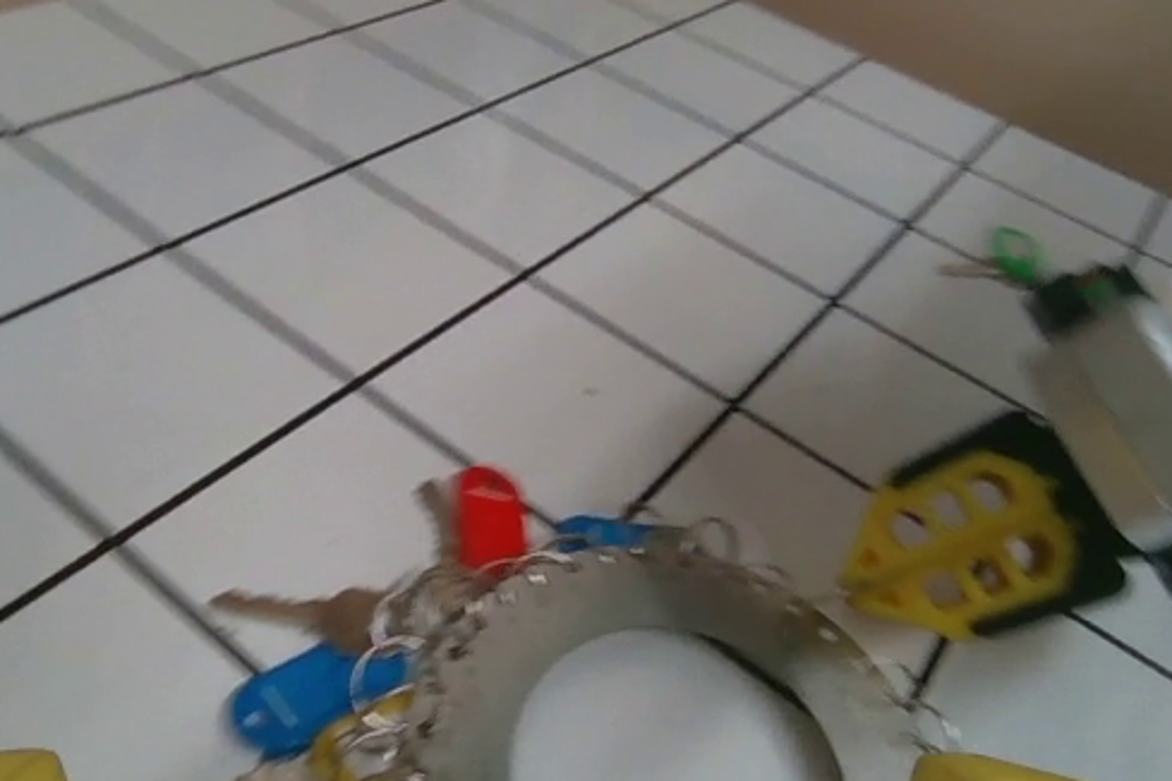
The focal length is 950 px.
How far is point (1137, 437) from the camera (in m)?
0.175
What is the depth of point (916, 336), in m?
0.411
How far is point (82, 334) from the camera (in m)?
0.320
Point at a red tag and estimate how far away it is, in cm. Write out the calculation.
Pixel: (492, 518)
Endpoints: (456, 519), (525, 513)
Size in the image = √((525 - 456)² + (519 - 513)²) = 69 px
Real size ≈ 2.2 cm
Depth = focal length × real size / size in the image = 950 × 2.2 / 69 = 30.3 cm
